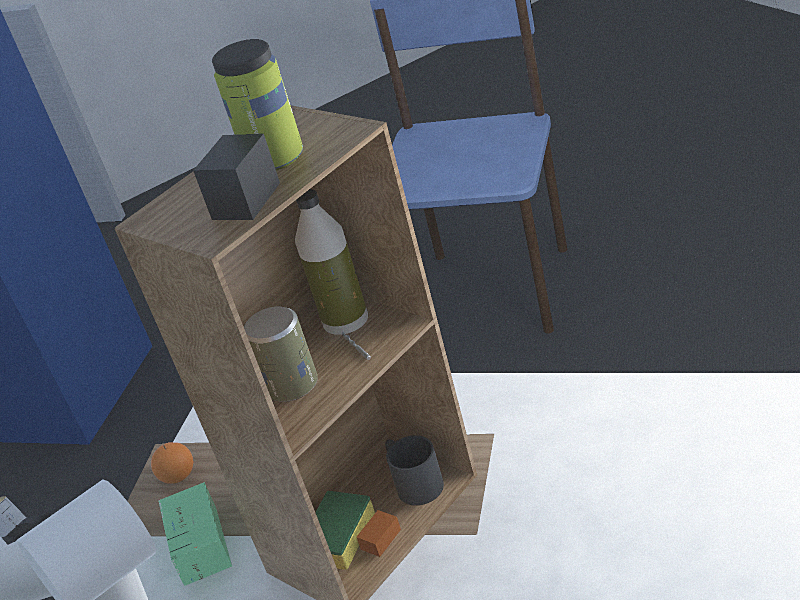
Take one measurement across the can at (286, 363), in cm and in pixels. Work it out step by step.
Actual size ≈ 12.5 cm
Edge pixels: (265, 309), (299, 397)
Apparent size = √((299 − 265)² + (397 − 309)²) = 94 px
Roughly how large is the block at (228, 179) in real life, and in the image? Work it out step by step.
Actual size ≈ 9.2 cm
Edge pixels: (200, 189), (273, 165)
Apparent size = √((273 − 200)² + (189 − 165)²) = 77 px
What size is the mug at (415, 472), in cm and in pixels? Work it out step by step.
Actual size ≈ 10.4 cm
Edge pixels: (405, 437), (424, 503)
Apparent size = √((424 − 405)² + (503 − 437)²) = 69 px
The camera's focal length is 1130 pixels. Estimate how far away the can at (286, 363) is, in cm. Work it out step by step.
Distance from the camera = focal length × actual size ÷ apparent size = 1130 × 12.5 ÷ 94 = 150.3 cm
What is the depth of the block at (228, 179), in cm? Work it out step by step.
Distance from the camera = focal length × actual size ÷ apparent size = 1130 × 9.2 ÷ 77 = 135.0 cm
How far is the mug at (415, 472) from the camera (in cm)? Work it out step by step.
Distance from the camera = focal length × actual size ÷ apparent size = 1130 × 10.4 ÷ 69 = 170.3 cm
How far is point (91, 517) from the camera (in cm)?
105.0
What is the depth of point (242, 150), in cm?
128.3
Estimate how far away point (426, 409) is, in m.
1.735
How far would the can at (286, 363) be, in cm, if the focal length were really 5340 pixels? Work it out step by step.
Distance from the camera = focal length × actual size ÷ apparent size = 5340 × 12.5 ÷ 94 = 710.1 cm
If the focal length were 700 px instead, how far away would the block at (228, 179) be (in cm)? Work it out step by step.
Distance from the camera = focal length × actual size ÷ apparent size = 700 × 9.2 ÷ 77 = 83.6 cm
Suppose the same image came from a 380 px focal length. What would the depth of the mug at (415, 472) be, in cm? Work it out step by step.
Distance from the camera = focal length × actual size ÷ apparent size = 380 × 10.4 ÷ 69 = 57.3 cm
